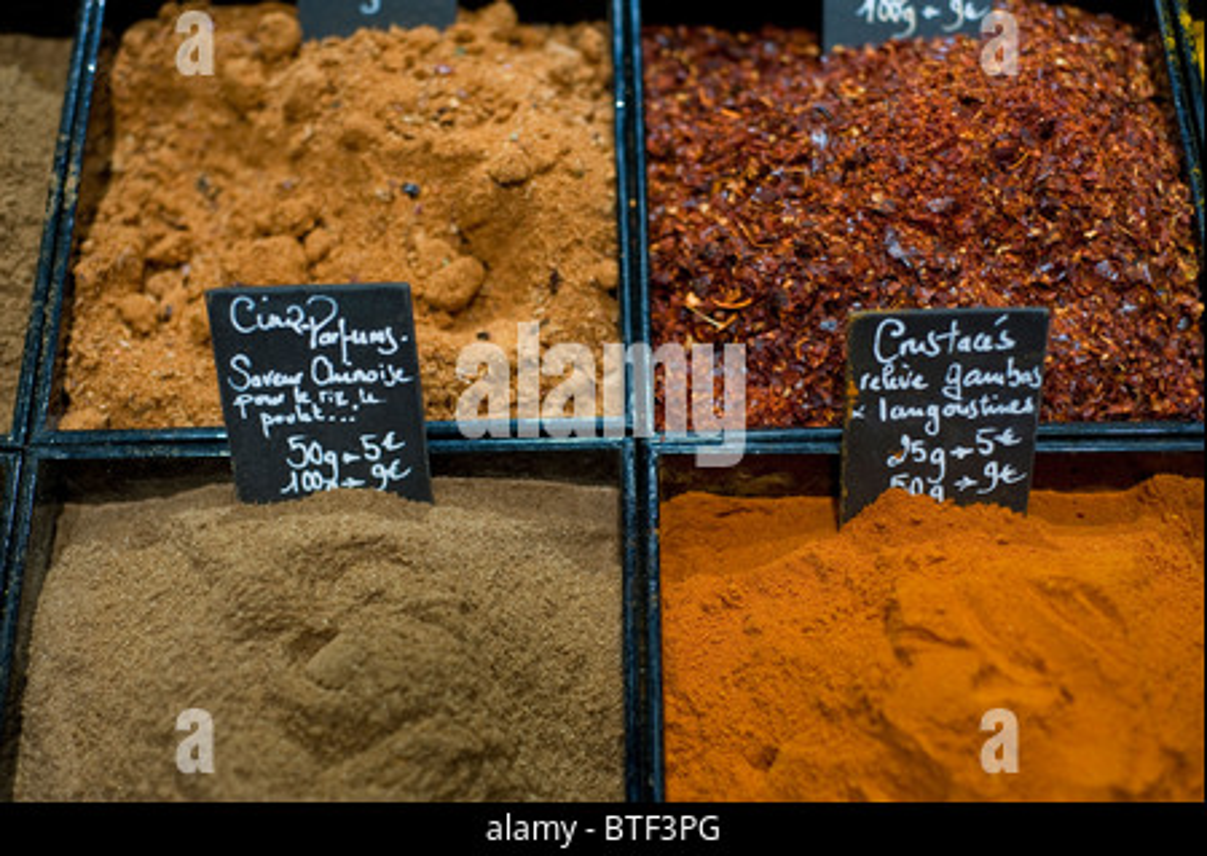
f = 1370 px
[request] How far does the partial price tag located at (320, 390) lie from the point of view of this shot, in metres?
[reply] 0.508 metres.
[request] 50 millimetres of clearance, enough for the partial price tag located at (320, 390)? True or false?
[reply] False.
